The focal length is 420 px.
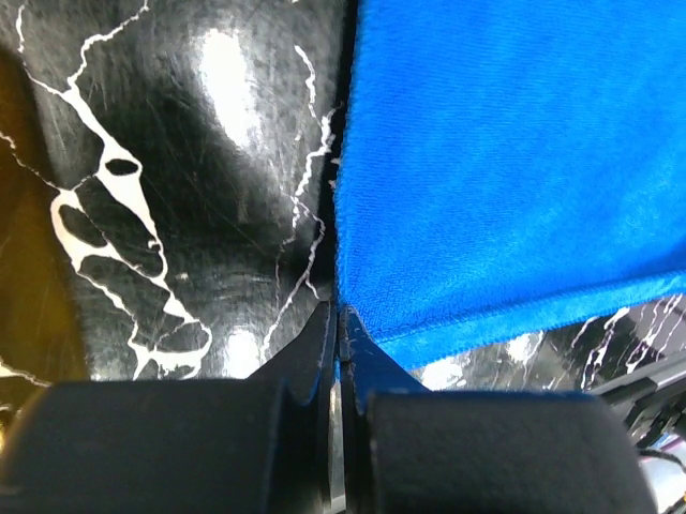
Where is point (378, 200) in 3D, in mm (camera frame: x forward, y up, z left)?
(144, 21, -12)

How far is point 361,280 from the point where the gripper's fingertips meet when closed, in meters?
0.02

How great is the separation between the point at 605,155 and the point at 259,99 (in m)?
0.15

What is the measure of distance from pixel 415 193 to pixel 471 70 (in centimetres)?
4.3

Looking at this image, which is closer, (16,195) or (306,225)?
(16,195)

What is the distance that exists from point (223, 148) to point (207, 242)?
30 millimetres

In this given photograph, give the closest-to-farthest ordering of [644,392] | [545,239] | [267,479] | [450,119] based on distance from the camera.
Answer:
[267,479] → [450,119] → [545,239] → [644,392]

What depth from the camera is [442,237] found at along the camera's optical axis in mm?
164

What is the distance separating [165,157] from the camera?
4.39 inches

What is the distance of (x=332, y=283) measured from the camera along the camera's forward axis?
159mm

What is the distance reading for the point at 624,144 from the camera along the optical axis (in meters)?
0.18

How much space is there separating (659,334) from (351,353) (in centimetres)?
35.3

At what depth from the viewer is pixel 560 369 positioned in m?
0.28

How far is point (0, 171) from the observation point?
0.10 metres

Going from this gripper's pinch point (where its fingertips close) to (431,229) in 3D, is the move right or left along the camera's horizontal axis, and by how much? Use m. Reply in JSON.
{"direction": "right", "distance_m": 0.035}

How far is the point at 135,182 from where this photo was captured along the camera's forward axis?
0.365 feet

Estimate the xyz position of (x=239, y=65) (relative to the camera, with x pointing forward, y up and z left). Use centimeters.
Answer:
(10.8, 5.1, 2.7)

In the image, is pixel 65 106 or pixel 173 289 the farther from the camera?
pixel 173 289

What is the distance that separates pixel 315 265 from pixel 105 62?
85mm

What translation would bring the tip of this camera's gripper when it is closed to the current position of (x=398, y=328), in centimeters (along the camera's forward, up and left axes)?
(2.5, -0.9, -2.4)

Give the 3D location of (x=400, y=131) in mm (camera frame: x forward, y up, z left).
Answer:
(134, 42, -18)

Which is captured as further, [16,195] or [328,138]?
[328,138]

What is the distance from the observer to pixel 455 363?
0.22 meters

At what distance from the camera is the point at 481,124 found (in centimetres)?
14.6

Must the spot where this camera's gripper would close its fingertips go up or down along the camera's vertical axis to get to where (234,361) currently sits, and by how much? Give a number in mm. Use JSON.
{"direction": "down", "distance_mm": 18}

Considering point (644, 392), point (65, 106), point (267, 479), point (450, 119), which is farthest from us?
point (644, 392)

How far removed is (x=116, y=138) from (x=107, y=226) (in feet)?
0.08
